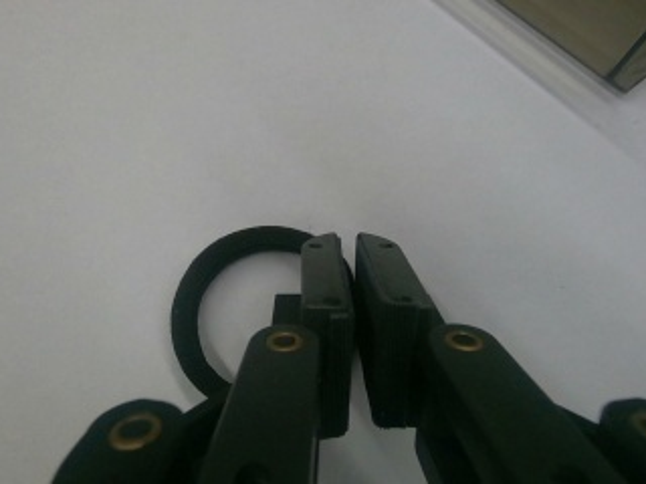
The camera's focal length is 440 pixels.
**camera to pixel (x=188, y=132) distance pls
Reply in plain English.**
The photo places pixel (x=188, y=132) at a depth of 13.5 centimeters.

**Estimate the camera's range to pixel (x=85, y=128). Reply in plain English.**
Pixel (x=85, y=128) is at a depth of 13.4 centimeters.

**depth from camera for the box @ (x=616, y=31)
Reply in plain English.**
The box @ (x=616, y=31) sits 13.2 centimeters from the camera.

